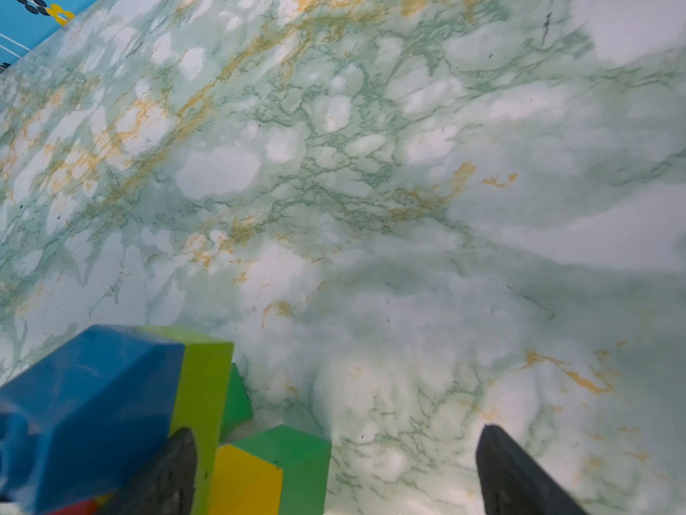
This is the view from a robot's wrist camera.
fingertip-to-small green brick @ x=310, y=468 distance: 0.069 m
